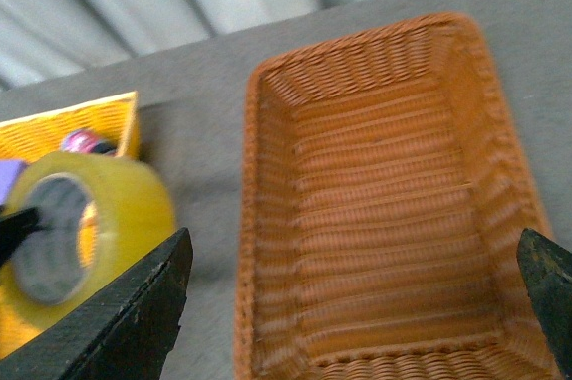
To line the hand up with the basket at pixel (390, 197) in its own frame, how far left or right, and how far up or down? 64 millimeters to the right, 163 millimeters down
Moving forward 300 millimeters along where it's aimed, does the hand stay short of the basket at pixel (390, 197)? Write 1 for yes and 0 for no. 0
